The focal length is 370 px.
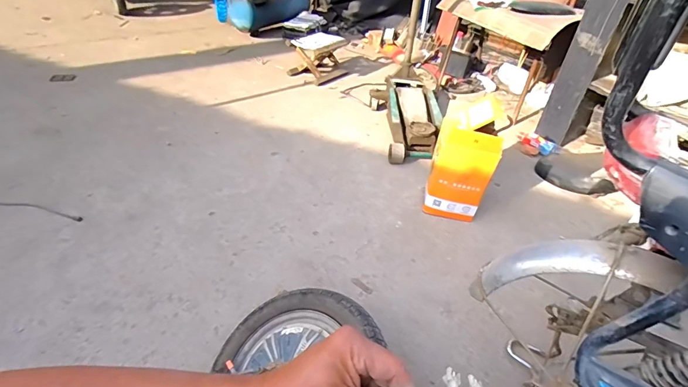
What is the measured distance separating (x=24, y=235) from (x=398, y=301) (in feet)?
3.650

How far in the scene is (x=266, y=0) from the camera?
2.419 m

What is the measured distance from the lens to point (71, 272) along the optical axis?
0.991 meters

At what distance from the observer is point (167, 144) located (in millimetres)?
1606

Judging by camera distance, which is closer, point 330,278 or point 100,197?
point 330,278

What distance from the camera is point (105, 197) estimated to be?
4.215 ft

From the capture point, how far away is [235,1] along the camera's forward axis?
2.466 m

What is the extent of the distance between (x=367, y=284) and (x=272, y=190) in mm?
508

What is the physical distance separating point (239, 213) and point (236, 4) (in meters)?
1.904

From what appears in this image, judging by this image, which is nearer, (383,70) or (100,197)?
(100,197)

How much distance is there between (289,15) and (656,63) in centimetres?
256.8

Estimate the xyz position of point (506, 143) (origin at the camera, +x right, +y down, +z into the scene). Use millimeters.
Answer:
(731, -223, 1674)

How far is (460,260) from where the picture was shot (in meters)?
1.023

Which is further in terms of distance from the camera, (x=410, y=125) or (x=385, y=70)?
(x=385, y=70)

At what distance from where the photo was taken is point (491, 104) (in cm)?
105.8

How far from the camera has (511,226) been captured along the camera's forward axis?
45.71 inches

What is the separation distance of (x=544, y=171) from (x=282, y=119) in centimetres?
111.1

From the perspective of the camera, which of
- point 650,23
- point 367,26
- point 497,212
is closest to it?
point 650,23

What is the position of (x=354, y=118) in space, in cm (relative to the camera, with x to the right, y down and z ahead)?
(4.6, -34.0, 167.6)

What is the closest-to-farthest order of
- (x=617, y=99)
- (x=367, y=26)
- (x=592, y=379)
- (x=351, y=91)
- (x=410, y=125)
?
(x=617, y=99) → (x=592, y=379) → (x=410, y=125) → (x=351, y=91) → (x=367, y=26)

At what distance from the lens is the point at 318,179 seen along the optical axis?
1.313 meters

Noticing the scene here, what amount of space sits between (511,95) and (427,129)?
2.570ft

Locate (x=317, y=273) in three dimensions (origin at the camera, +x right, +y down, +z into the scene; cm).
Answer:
(-6.9, 21.3, 98.7)
